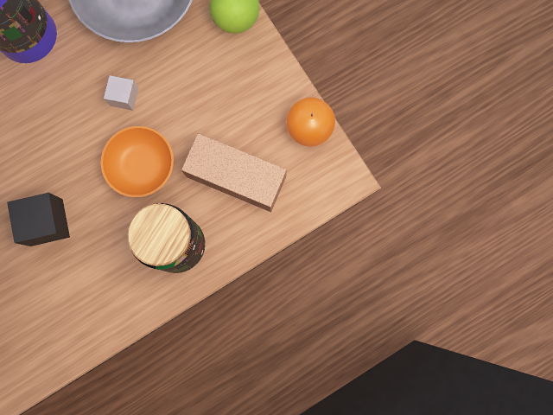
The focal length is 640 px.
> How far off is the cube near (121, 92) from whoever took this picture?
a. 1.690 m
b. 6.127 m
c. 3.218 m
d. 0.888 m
d
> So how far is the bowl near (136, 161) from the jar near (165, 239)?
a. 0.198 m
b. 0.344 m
a
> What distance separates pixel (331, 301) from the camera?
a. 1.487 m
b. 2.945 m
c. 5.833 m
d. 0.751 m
a
